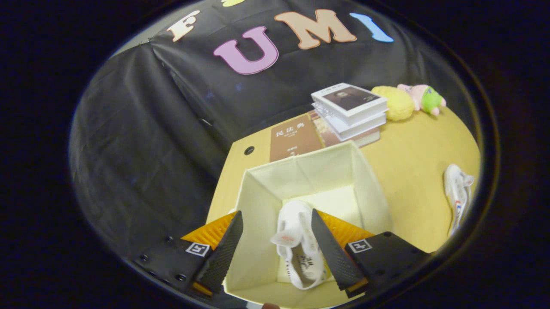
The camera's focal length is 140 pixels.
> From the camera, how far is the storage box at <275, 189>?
0.31 meters
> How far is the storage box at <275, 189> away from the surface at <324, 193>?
0.12 meters
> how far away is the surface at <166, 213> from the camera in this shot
0.50 meters
